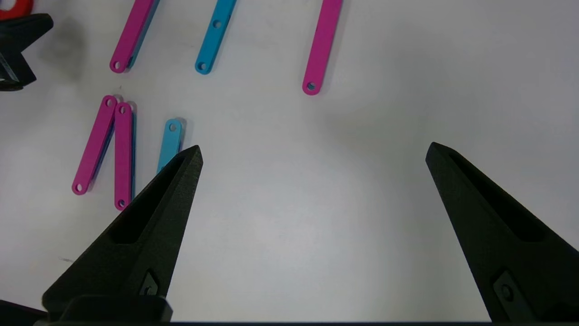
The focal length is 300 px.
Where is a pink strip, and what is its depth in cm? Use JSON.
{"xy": [95, 148], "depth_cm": 35.6}
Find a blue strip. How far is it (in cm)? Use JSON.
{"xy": [224, 17], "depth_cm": 33.0}
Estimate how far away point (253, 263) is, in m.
0.333
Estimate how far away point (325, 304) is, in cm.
32.0
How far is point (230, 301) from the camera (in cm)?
33.8
